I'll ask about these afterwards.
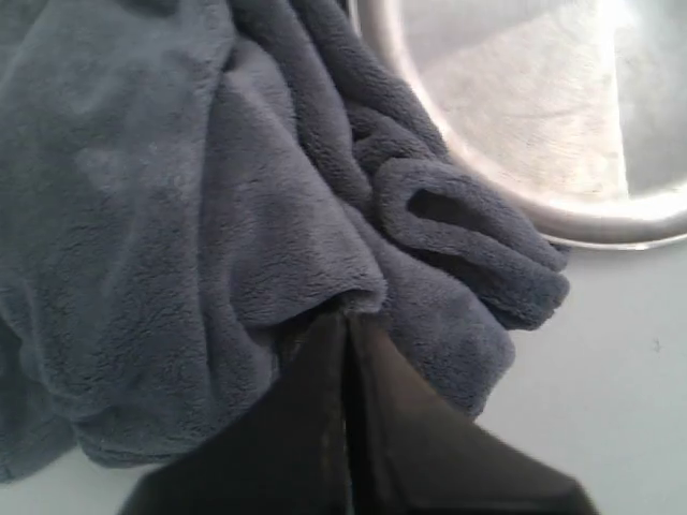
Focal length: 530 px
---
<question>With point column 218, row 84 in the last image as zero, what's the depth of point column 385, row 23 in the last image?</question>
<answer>~6.9 centimetres</answer>
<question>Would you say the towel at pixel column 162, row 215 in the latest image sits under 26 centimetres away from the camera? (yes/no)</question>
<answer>yes</answer>
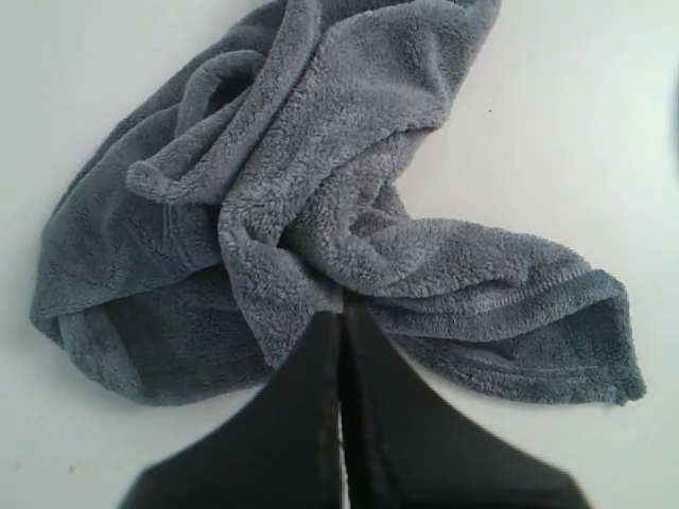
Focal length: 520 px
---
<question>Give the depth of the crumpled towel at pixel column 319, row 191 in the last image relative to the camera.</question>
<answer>~26.0 centimetres</answer>
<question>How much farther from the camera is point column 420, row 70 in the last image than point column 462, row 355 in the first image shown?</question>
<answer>8.2 centimetres</answer>
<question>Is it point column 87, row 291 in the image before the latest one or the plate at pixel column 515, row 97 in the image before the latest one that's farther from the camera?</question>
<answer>the plate at pixel column 515, row 97 in the image before the latest one</answer>
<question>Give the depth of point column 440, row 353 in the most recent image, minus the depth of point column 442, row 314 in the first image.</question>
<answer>9.3 centimetres</answer>
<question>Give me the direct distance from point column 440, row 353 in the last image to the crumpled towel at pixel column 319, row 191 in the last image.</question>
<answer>~13.5 centimetres</answer>
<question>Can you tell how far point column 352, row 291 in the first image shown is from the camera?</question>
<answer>~21.6 centimetres</answer>
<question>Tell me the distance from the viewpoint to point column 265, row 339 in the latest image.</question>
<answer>~25.2 centimetres</answer>
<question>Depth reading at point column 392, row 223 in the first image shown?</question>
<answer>~22.3 centimetres</answer>
